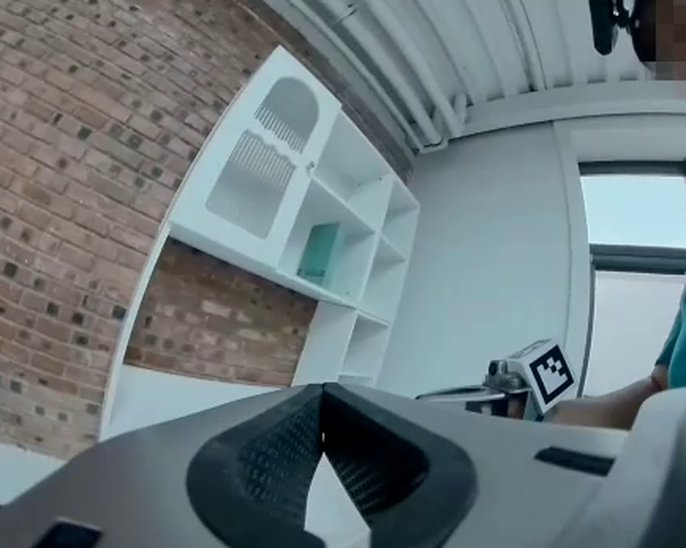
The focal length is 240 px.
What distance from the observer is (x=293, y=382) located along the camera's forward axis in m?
1.00

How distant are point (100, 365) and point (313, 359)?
0.79 metres

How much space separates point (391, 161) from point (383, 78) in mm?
559

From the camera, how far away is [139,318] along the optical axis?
608 millimetres

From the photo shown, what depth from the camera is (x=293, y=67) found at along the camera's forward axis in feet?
1.98

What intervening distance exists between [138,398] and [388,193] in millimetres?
1198

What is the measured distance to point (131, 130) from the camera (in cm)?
52.8

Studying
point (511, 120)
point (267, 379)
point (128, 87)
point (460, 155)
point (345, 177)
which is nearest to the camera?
point (128, 87)

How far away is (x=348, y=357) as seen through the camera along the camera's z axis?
1.17 m

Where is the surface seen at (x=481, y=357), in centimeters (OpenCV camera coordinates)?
(69.8, 41.6, 109.6)

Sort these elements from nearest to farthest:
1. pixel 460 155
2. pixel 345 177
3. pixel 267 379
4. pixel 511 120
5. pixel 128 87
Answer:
1. pixel 128 87
2. pixel 267 379
3. pixel 345 177
4. pixel 511 120
5. pixel 460 155

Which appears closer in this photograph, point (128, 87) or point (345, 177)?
point (128, 87)

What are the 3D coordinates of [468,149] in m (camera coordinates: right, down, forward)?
(0.929, -0.902, 1.551)

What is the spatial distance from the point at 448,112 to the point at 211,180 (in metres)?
1.40

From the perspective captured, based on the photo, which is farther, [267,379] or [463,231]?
[463,231]

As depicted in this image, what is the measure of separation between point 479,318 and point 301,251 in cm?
96.7

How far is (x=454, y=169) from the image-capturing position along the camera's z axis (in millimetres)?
1577

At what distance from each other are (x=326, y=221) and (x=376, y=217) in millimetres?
226

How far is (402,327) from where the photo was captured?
1.42 m

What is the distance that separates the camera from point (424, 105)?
1546 millimetres

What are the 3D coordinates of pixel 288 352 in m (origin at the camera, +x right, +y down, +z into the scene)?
(-0.248, 0.368, 1.057)

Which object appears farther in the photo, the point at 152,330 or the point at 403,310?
the point at 403,310

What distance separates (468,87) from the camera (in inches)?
52.69
